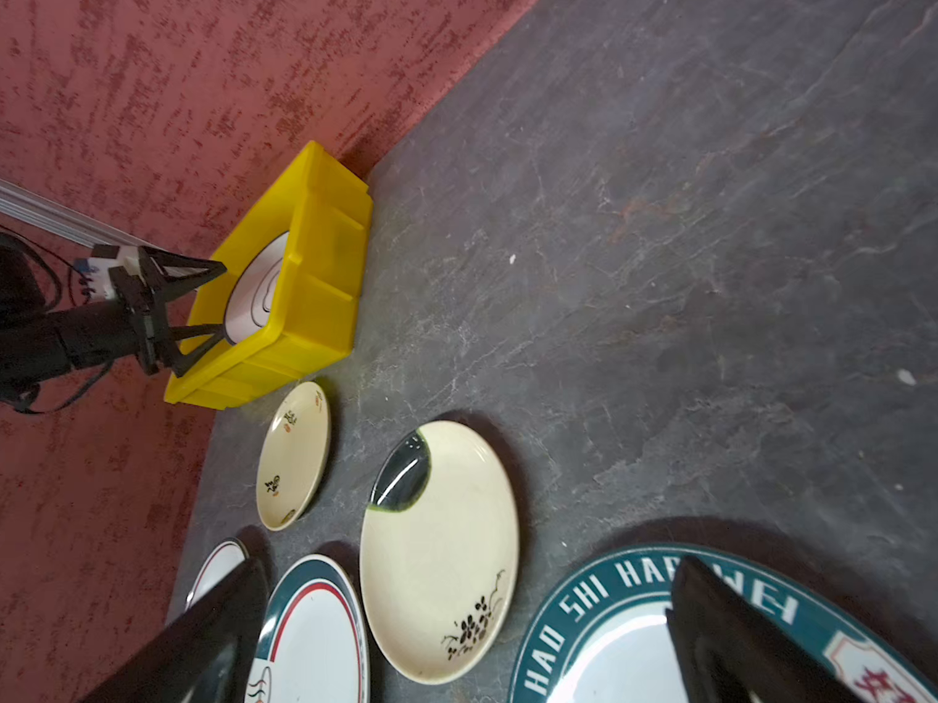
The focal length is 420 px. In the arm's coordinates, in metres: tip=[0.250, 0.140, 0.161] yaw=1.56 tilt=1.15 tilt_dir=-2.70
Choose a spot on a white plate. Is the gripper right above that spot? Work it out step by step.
White plate: at (442, 517)
Spot straight below the gripper: (687, 586)
Error right in the picture ~ -0.156 m
Error up in the picture ~ 0.042 m
Picture right, in the arm's axes = (cos(yaw), sin(yaw)) = (cos(1.56), sin(1.56)) = (0.011, 1.000)
Picture up, in the arm's axes = (-sin(yaw), cos(yaw)) = (-1.000, 0.011)
Move = error right * picture right + error up * picture up = -0.156 * (0.011, 1.000) + 0.042 * (-1.000, 0.011) = (-0.044, -0.156) m
New position = tip + move = (0.250, 0.140) + (-0.044, -0.156) = (0.206, -0.016) m
Length of the move = sqrt((-0.044)**2 + (-0.156)**2) = 0.162 m
Lined up (within 0.02 m)? 0.162 >= 0.02, so no
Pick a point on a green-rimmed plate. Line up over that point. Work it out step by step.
Green-rimmed plate: at (598, 665)
Spot straight below the gripper: (687, 586)
Error right in the picture ~ -0.048 m
Error up in the picture ~ -0.032 m
Picture right, in the arm's axes = (cos(yaw), sin(yaw)) = (cos(1.56), sin(1.56)) = (0.011, 1.000)
Picture up, in the arm's axes = (-sin(yaw), cos(yaw)) = (-1.000, 0.011)
Move = error right * picture right + error up * picture up = -0.048 * (0.011, 1.000) + (-0.032) * (-1.000, 0.011) = (0.031, -0.048) m
New position = tip + move = (0.250, 0.140) + (0.031, -0.048) = (0.281, 0.092) m
Length of the move = sqrt(0.031**2 + (-0.048)**2) = 0.057 m
Lined up to begin with (within 0.02 m)? 0.057 >= 0.02, so no
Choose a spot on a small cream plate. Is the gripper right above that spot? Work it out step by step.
Small cream plate: at (294, 455)
Spot straight below the gripper: (687, 586)
Error right in the picture ~ -0.398 m
Error up in the picture ~ 0.129 m
Picture right, in the arm's axes = (cos(yaw), sin(yaw)) = (cos(1.56), sin(1.56)) = (0.011, 1.000)
Picture up, in the arm's axes = (-sin(yaw), cos(yaw)) = (-1.000, 0.011)
Move = error right * picture right + error up * picture up = -0.398 * (0.011, 1.000) + 0.129 * (-1.000, 0.011) = (-0.133, -0.397) m
New position = tip + move = (0.250, 0.140) + (-0.133, -0.397) = (0.117, -0.257) m
Length of the move = sqrt((-0.133)**2 + (-0.397)**2) = 0.419 m
Lined up (within 0.02 m)? 0.419 >= 0.02, so no
